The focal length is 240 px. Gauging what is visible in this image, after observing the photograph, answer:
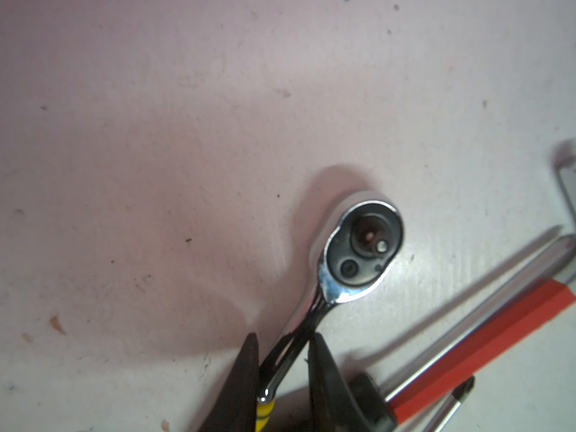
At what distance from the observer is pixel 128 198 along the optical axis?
81mm

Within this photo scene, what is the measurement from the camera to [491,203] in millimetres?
97

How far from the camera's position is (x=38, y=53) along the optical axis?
6.8cm

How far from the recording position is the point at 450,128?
0.287 feet

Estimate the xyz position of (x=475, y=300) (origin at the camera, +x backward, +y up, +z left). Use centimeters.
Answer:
(-10.9, -3.5, -8.2)

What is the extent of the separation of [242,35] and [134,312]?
0.10 metres

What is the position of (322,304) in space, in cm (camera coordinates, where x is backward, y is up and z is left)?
(-8.8, -3.0, -1.2)

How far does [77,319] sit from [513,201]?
0.17 m

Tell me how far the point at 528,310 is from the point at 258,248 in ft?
0.38

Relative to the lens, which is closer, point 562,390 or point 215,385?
point 215,385

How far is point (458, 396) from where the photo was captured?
12.1 centimetres

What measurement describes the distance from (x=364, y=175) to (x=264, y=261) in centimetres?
4.8

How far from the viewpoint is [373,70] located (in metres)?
0.08

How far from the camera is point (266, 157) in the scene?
8.3 cm

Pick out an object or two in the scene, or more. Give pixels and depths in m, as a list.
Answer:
- chrome hex key [495,329]: 0.106 m
- yellow ratchet [364,251]: 0.079 m

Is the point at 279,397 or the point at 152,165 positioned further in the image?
the point at 279,397

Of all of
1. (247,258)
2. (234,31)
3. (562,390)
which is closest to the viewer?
(234,31)

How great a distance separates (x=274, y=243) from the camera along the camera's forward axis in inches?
3.62
